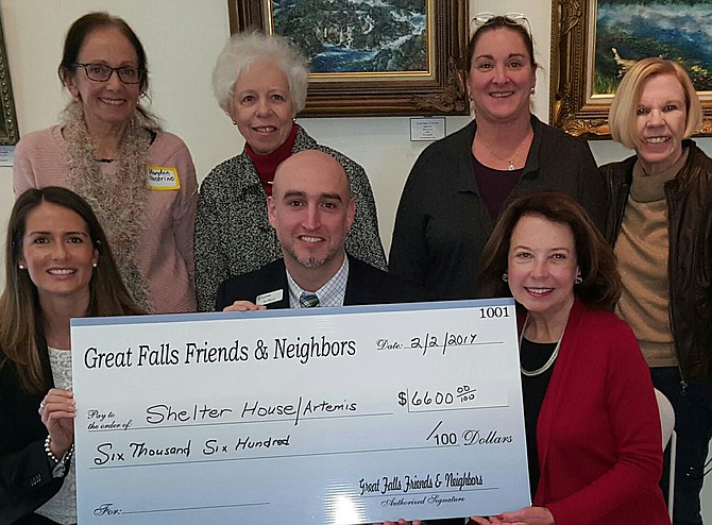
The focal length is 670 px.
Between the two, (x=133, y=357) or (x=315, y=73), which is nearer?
(x=133, y=357)

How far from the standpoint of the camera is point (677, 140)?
237cm

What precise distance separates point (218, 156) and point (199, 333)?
6.16 feet

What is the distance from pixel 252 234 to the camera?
2369 millimetres

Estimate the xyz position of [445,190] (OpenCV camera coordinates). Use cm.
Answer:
(32, -25, 237)

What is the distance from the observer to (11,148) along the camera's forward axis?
11.0ft

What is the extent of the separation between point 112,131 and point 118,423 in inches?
47.4

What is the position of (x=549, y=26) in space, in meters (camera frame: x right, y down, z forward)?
(0.92, -1.13, 3.21)

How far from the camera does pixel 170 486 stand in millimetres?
1638

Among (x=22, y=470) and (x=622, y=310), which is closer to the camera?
(x=22, y=470)

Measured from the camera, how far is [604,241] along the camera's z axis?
1829 millimetres

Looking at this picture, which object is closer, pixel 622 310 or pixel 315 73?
pixel 622 310

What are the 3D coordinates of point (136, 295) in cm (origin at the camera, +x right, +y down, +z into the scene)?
(-79, 12, 244)

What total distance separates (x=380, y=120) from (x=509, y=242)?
1602mm

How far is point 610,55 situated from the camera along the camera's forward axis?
10.3 ft

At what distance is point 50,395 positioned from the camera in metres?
1.63

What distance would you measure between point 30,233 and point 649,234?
2.07 meters

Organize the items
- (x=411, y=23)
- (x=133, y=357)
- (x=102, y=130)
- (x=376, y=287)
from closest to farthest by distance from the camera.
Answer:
(x=133, y=357), (x=376, y=287), (x=102, y=130), (x=411, y=23)

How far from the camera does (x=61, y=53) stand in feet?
10.9

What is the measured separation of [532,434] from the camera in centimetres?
176

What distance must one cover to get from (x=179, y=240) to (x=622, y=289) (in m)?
1.68

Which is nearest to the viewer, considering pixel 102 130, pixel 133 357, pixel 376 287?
pixel 133 357

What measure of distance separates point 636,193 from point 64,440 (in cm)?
206
